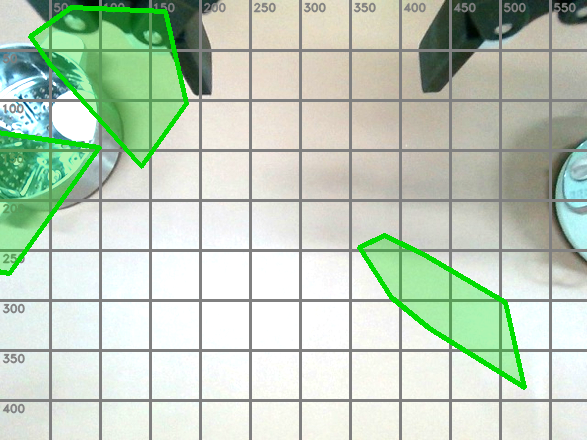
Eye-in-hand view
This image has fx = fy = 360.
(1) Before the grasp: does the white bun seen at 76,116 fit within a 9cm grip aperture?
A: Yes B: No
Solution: A
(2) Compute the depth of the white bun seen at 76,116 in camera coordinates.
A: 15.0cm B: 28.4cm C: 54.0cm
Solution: C
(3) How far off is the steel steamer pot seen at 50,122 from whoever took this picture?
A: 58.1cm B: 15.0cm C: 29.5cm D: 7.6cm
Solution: A
